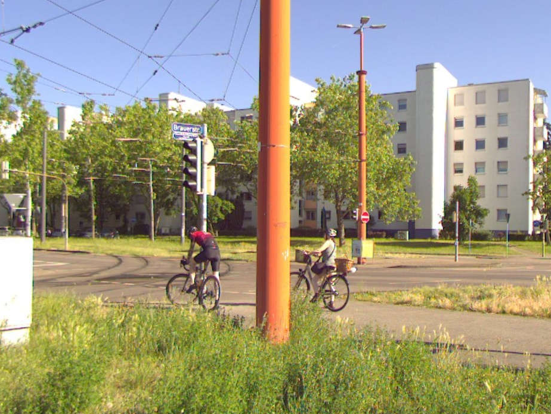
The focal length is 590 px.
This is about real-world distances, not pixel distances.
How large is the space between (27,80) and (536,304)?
4449 centimetres

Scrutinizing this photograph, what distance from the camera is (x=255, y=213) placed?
25.0 feet

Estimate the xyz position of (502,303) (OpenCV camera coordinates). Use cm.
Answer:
(454, 185, 1141)

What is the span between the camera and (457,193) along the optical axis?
59.4m

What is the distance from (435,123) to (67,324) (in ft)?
220

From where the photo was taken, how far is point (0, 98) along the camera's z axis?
4568cm

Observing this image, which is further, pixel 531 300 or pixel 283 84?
pixel 531 300

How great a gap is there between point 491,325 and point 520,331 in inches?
27.0

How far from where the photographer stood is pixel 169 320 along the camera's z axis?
767 centimetres

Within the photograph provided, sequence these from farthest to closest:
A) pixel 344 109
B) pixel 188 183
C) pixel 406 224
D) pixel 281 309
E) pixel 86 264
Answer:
pixel 406 224 > pixel 344 109 > pixel 86 264 > pixel 188 183 > pixel 281 309

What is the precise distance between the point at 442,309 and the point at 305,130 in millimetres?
49218

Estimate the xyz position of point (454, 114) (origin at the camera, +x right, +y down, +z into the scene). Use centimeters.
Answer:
(2257, -1112, 7292)

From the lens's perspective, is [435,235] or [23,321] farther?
[435,235]

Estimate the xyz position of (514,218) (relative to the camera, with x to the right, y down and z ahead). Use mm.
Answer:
(28492, 1277, 68418)

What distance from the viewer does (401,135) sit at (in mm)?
76024

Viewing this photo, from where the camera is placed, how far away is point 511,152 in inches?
2711

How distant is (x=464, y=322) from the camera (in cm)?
945

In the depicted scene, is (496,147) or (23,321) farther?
(496,147)

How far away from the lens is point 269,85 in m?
7.64

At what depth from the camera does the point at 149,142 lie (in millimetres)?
54889

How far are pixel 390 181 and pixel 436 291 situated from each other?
4245 centimetres

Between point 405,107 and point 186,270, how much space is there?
222ft

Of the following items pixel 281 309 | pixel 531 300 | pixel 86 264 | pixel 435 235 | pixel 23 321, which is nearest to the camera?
pixel 281 309
